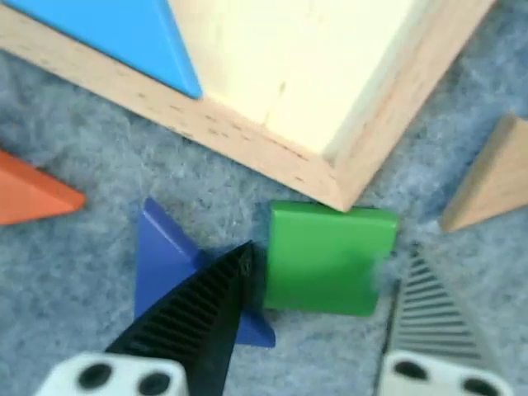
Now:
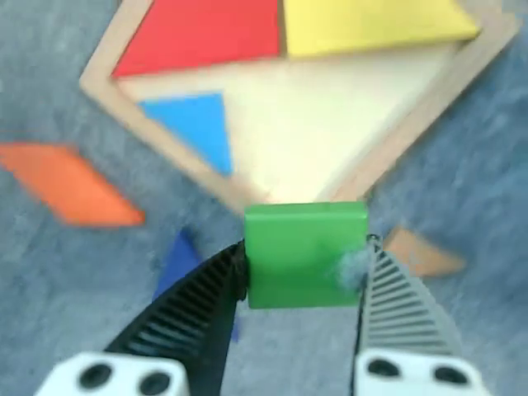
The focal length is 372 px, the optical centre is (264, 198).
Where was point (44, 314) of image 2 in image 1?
[1, 356]
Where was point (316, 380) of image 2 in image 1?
hidden
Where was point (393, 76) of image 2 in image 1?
out of view
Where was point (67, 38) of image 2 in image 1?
out of view
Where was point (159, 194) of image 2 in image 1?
[97, 152]
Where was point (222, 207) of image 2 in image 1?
[202, 152]
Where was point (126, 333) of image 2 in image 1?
on the gripper
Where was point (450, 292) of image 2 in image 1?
out of view
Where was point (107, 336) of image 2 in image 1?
hidden
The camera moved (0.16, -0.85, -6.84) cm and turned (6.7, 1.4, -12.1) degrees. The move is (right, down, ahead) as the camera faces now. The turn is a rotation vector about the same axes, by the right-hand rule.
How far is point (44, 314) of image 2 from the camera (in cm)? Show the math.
In image 1: (1, 356)
Lens distortion: small
Without the rotation = (1, 356) rotated by (-6.7, -1.4, 12.1) degrees = (-61, 348)
Shift in x = -61 - 44 = -105 px
Pixels from centre = -61 - 264 = -325 px
Depth = (focal length * move right - pixels from centre * move ahead) / shift = (372 * 0.16 - (-325) * (-6.84)) / (-105) = (59.52 - 2223) / (-105) = -2163.48 / (-105) = 20.6 cm
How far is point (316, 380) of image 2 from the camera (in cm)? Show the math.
In image 1: hidden, so can't triangulate
Estimated depth ~ 19.7 cm
